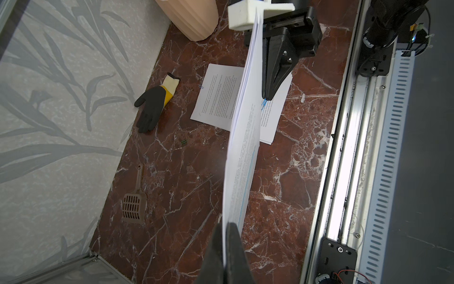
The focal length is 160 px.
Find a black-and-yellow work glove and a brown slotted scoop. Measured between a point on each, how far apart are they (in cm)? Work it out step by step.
Black-and-yellow work glove: pixel (156, 97), depth ≈ 61.3 cm
Brown slotted scoop: pixel (134, 200), depth ≈ 56.0 cm
Gap in the image plane ≈ 35.9 cm
Depth gap = 61.3 − 56.0 = 5.3 cm
Straight-line distance = √(gap in the image plane² + depth gap²) = √(35.9² + 5.3²) = 36.3 cm
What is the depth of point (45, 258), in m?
0.51
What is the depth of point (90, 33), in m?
0.50
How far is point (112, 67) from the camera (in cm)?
57.6
